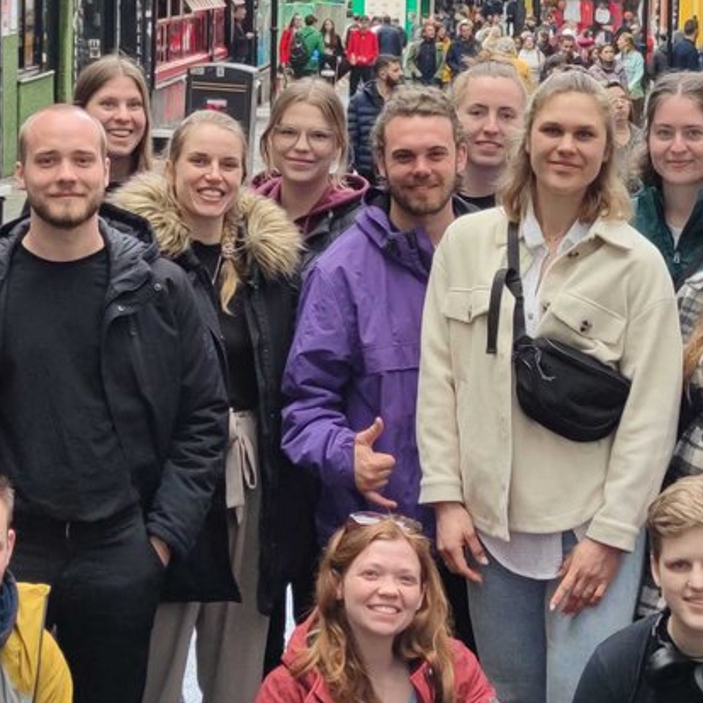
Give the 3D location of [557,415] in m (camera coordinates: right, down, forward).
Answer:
(0.50, 0.15, 5.42)

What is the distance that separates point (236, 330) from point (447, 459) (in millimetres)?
792

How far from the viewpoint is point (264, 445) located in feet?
19.7

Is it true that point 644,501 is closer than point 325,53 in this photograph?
Yes

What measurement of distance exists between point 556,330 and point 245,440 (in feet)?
3.24

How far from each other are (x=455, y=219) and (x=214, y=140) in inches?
26.9

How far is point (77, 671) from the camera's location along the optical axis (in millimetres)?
5530

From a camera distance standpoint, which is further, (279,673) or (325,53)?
(325,53)

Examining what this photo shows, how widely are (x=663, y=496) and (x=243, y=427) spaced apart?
4.68 feet

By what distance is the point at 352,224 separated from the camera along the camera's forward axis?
6.10 meters

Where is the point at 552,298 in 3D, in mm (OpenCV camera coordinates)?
(497, -132, 5478)

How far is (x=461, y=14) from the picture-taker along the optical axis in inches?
2186

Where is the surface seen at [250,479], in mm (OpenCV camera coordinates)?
(-271, 343, 6001)

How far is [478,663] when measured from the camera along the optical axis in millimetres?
5393

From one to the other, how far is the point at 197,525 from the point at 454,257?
3.05 ft

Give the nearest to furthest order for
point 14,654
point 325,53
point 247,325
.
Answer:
point 14,654 < point 247,325 < point 325,53

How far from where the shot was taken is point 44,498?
5444 millimetres

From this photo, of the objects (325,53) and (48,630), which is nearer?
(48,630)

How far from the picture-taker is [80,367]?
547 centimetres

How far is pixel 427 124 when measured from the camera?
601cm

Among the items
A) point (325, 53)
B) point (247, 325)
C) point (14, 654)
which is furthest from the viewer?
point (325, 53)

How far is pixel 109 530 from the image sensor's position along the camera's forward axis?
549 centimetres

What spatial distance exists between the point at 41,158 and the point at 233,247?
76 centimetres
